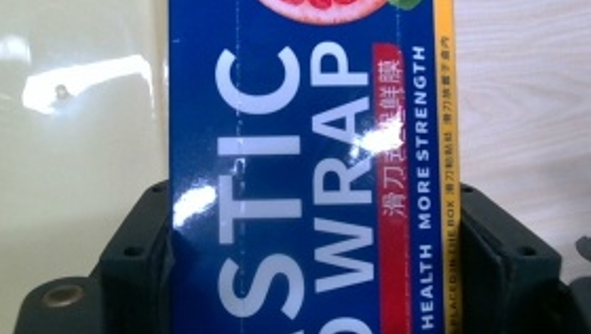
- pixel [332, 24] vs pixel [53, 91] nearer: Pixel [332, 24]
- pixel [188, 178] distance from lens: 8.1 centimeters
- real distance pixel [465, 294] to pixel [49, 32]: 32.7 centimeters
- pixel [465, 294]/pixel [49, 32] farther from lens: Pixel [49, 32]
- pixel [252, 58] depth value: 8.2 centimeters
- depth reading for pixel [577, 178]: 44.4 centimeters
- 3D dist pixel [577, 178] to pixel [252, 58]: 45.2 centimeters
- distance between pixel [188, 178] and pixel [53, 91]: 28.4 centimeters
